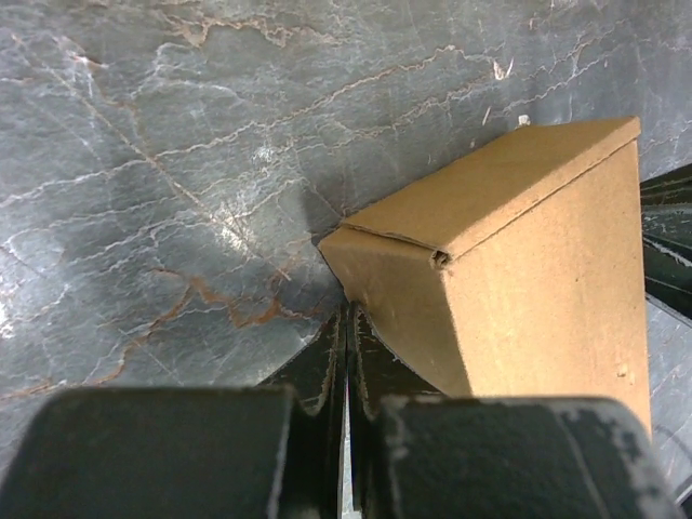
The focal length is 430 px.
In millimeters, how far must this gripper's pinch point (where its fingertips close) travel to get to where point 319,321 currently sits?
10

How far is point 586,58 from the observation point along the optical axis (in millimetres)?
194

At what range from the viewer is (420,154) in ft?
0.513

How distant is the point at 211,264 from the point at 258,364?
0.038 metres

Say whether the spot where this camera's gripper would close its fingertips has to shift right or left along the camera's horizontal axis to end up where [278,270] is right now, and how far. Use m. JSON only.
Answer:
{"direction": "left", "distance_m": 0.022}

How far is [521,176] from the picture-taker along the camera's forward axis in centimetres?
12.5

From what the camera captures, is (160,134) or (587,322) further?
(587,322)

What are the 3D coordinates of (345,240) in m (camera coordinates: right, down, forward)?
(-0.002, -0.006, 0.133)

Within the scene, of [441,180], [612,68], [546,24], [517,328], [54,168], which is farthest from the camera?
[612,68]

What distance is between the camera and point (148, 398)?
0.110 feet

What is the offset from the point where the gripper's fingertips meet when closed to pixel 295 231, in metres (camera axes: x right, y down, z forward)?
(-0.016, -0.029, -0.012)

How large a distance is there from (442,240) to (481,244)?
12 mm

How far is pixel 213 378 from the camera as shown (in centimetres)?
13.4

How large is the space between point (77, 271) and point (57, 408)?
0.089 m

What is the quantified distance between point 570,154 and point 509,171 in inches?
0.69

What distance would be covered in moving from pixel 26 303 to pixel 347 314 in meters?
0.086

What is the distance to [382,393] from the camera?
7.6 centimetres

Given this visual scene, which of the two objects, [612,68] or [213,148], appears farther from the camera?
[612,68]

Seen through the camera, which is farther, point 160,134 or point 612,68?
point 612,68

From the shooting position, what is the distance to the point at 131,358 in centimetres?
11.9

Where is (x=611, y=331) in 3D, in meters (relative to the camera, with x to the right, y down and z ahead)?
(0.093, 0.026, 0.152)

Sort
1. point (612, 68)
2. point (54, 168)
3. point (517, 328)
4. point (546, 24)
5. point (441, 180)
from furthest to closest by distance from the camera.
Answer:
point (612, 68) > point (546, 24) > point (441, 180) > point (517, 328) > point (54, 168)

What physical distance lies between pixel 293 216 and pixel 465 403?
0.359 feet

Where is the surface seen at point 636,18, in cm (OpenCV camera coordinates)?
(14.0, -12.0, 20.8)

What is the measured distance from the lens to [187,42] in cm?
11.0

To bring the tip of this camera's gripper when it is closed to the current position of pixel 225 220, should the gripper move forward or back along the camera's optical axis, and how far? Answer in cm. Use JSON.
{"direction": "back", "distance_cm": 2.4}

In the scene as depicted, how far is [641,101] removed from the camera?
22.5 centimetres
